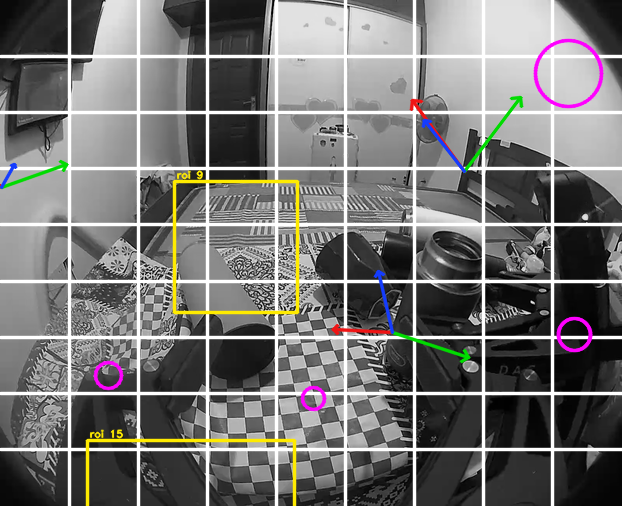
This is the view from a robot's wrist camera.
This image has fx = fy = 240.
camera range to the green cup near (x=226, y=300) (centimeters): 18.8
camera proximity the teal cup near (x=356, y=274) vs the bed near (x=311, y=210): teal cup
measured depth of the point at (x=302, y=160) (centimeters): 210.3
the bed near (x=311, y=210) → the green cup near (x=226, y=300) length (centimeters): 84.9
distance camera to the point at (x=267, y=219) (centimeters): 91.2
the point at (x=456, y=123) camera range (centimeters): 150.3
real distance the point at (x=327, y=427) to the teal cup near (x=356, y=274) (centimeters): 15.0
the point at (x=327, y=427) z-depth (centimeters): 14.8
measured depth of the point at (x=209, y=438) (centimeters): 12.5
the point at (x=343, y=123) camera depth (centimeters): 195.6
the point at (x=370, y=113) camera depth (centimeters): 192.3
